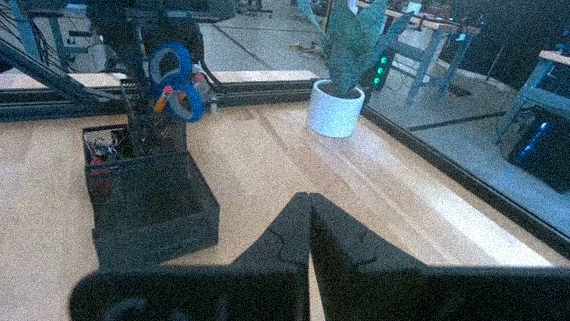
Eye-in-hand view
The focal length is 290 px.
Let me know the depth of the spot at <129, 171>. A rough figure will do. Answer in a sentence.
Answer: The camera sees the spot at <129, 171> at a depth of 12 in.
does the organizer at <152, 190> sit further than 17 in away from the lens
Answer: no
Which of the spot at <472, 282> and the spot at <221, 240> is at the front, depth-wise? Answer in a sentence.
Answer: The spot at <472, 282> and the spot at <221, 240> differ in depth, and the closer of them is the spot at <472, 282>.
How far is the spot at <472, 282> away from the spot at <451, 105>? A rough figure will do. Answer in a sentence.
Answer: The 3D distance between the spot at <472, 282> and the spot at <451, 105> comes to 160 in.
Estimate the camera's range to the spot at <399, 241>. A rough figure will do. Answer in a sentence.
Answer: The distance from the camera to the spot at <399, 241> is 13 in.
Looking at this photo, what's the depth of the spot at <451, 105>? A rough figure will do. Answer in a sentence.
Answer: From the viewpoint of this photo, the spot at <451, 105> is 138 in away.
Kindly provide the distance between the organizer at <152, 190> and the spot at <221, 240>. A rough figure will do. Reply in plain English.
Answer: Straight-line distance, the organizer at <152, 190> to the spot at <221, 240>: 4 in.
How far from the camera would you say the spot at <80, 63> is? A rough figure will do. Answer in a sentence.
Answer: The spot at <80, 63> has a depth from the camera of 88 in.
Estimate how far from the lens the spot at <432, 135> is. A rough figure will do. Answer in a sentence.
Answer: By my estimate, the spot at <432, 135> is 107 in from the camera.
